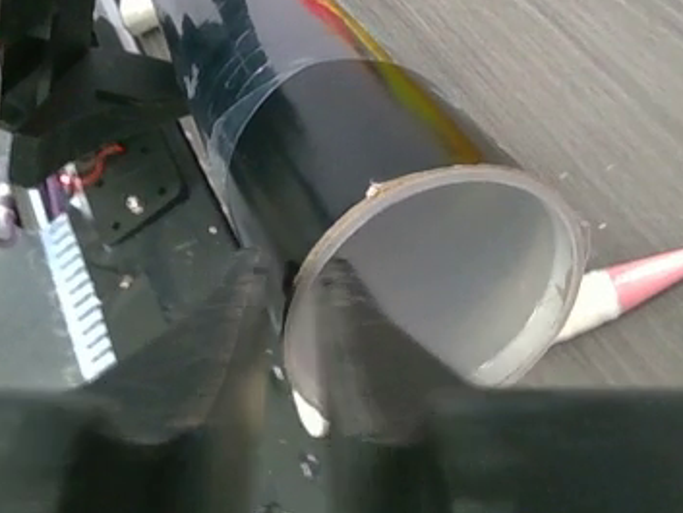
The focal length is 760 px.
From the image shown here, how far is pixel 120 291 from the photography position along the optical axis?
489mm

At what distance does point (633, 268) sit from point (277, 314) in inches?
10.04

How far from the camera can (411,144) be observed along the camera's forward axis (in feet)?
0.483

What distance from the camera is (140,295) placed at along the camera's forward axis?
0.483 meters

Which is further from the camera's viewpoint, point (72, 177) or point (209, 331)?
point (72, 177)

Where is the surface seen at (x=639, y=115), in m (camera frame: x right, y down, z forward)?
(0.154, -0.074, 0.394)

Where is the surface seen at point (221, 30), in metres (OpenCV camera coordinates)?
(-0.037, -0.069, 0.224)

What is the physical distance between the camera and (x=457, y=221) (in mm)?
162

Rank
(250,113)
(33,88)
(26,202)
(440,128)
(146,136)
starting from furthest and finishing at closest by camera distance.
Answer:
(26,202)
(146,136)
(33,88)
(250,113)
(440,128)

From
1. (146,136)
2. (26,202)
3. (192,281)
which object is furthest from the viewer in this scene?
(26,202)

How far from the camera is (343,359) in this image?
9.4 centimetres

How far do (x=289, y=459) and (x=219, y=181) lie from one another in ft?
0.821

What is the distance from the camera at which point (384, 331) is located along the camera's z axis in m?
0.104

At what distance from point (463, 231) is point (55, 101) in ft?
0.601

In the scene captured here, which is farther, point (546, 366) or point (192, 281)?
point (192, 281)

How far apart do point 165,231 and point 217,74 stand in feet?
0.980

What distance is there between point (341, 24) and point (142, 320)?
31.4 cm

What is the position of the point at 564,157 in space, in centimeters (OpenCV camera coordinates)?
(11.7, -5.3, 40.3)

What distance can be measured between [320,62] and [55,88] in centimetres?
15.1

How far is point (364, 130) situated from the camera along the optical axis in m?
0.154

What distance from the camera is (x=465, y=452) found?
3.7cm

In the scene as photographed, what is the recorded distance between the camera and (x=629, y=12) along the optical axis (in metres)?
0.413

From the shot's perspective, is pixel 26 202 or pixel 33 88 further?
pixel 26 202
